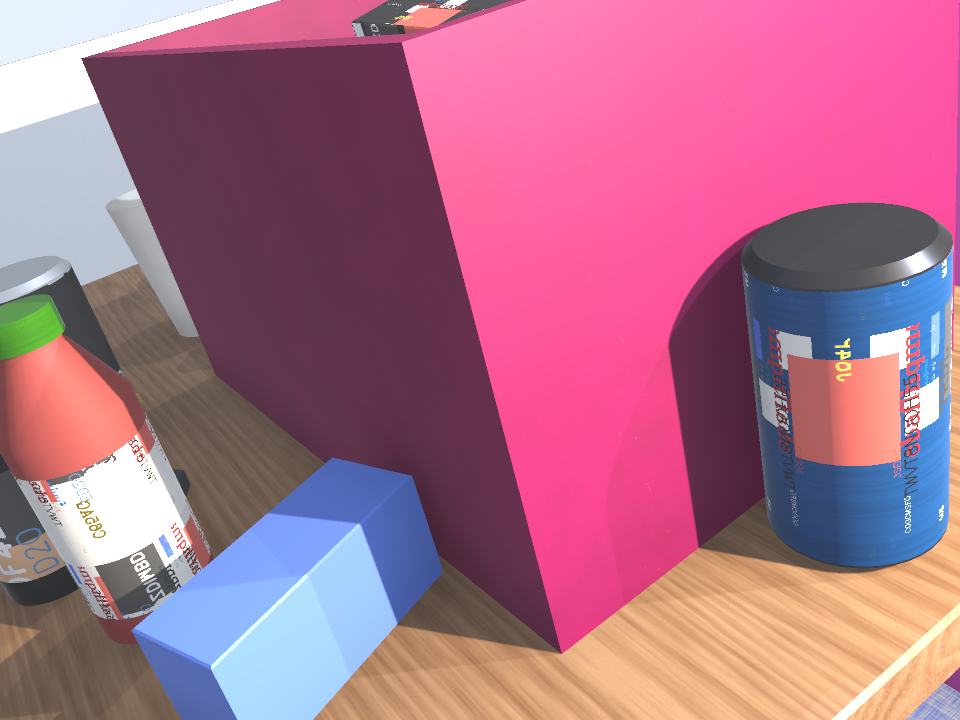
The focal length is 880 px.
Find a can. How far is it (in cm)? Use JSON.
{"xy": [853, 379], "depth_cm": 28.5}
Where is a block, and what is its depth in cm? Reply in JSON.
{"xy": [295, 599], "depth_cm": 31.0}
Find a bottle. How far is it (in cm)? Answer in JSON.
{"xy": [93, 470], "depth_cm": 34.7}
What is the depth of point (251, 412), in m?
0.556
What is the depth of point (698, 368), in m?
0.327
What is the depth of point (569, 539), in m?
0.310
